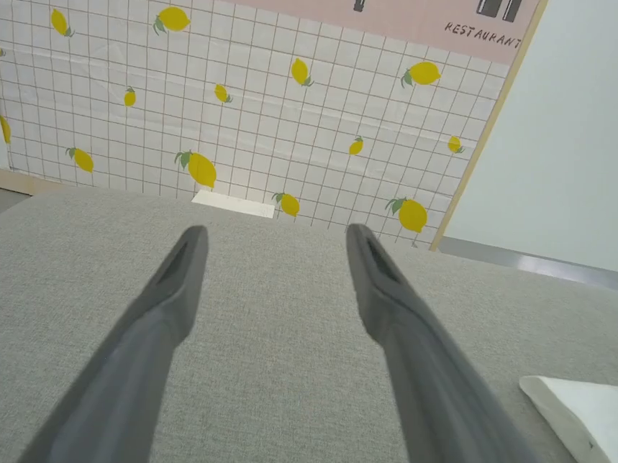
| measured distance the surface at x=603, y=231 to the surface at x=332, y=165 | 95.2cm |
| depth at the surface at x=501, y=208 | 118.6cm |
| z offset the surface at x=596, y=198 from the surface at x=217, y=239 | 79.4cm |
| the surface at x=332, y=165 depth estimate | 91.9cm |
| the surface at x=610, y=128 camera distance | 107.1cm |
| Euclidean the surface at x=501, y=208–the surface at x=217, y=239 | 106.7cm |
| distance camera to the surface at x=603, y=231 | 123.6cm |
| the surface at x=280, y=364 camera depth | 26.0cm |
